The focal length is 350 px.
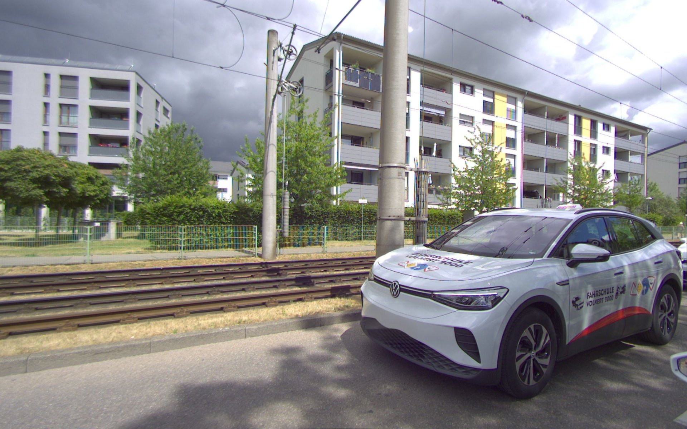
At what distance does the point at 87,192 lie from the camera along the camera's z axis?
19009mm

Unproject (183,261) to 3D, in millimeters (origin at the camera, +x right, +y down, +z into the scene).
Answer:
(-5110, 1353, 11049)

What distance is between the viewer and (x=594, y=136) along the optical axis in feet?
138

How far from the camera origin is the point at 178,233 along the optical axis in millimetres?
13894

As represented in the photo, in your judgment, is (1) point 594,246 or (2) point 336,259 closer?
(1) point 594,246

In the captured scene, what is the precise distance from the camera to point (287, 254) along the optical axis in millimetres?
13053

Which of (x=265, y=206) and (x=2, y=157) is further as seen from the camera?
(x=2, y=157)

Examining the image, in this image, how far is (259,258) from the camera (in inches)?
482

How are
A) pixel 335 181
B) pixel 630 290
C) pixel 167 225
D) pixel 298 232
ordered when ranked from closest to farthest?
pixel 630 290 < pixel 167 225 < pixel 298 232 < pixel 335 181

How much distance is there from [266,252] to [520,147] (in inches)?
1239

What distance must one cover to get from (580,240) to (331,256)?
966 centimetres

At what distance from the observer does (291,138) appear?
52.8ft

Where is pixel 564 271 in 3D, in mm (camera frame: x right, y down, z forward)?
(2004, 480, 3239)

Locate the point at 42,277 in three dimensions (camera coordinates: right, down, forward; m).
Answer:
(-7.41, 1.41, 8.58)

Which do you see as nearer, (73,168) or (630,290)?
(630,290)

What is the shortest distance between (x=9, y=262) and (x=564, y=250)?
42.3ft

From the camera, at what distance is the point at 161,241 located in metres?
13.8

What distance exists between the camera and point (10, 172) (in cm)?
1435

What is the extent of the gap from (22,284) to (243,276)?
14.6 feet

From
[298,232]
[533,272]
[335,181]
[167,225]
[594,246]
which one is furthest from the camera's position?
[335,181]

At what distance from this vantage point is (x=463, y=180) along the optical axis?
27733 mm

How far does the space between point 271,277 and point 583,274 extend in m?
6.27

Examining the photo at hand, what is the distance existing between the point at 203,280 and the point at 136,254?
15.1 ft
